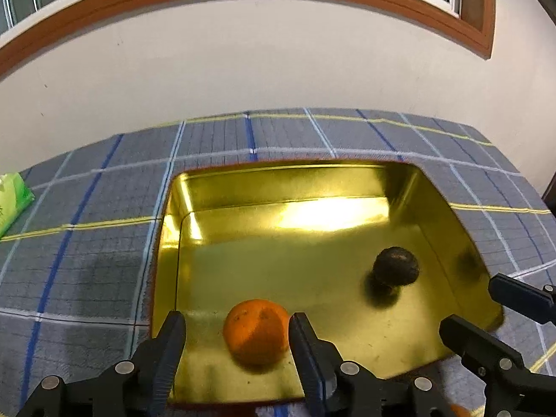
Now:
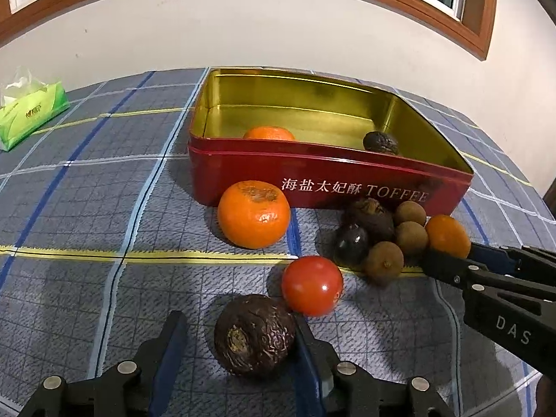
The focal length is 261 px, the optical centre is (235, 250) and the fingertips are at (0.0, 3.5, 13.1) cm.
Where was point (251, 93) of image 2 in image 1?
[232, 192]
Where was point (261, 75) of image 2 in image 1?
[241, 169]
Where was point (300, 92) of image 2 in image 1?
[295, 179]
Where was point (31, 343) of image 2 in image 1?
out of view
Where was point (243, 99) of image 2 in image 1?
[222, 200]
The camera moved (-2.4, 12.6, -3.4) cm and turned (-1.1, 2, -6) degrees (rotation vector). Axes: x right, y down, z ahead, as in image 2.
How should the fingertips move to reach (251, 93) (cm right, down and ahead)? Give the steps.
Same point in image 1: (232, 192)
Lens distortion: too large to triangulate
Estimated depth ≈ 26.5 cm
Right of the camera ≈ 1.9 cm
Down from the camera ≈ -18.4 cm
Offset = (right, down, depth) − fingertips = (1.9, -18.4, 26.5) − (0.0, 3.5, 13.1) = (1.9, -21.9, 13.4) cm
Between the fingers? no
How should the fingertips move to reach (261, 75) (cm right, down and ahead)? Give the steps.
Same point in image 1: (241, 169)
Lens distortion: too large to triangulate
Estimated depth ≈ 24.6 cm
Right of the camera ≈ 2.9 cm
Down from the camera ≈ -19.8 cm
Offset = (right, down, depth) − fingertips = (2.9, -19.8, 24.6) − (0.0, 3.5, 13.1) = (2.9, -23.3, 11.5) cm
Between the fingers? no
